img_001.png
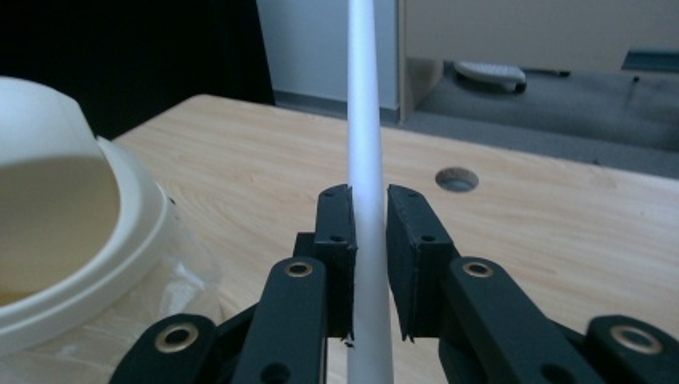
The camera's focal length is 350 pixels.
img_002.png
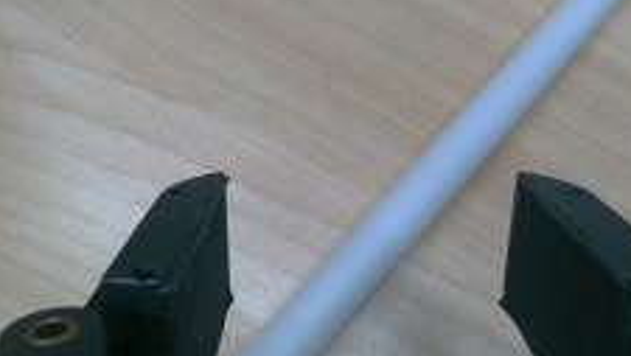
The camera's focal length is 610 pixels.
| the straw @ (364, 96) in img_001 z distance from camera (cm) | 10.9 |
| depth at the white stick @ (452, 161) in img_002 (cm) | 14.5 |
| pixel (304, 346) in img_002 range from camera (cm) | 12.7 |
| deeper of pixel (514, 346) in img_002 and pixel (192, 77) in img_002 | pixel (192, 77) in img_002 |
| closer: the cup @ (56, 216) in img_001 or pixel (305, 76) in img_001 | cup @ (56, 216) in img_001 |
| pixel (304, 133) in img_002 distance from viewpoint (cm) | 15.4 |
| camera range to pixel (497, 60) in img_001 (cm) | 133.0 |
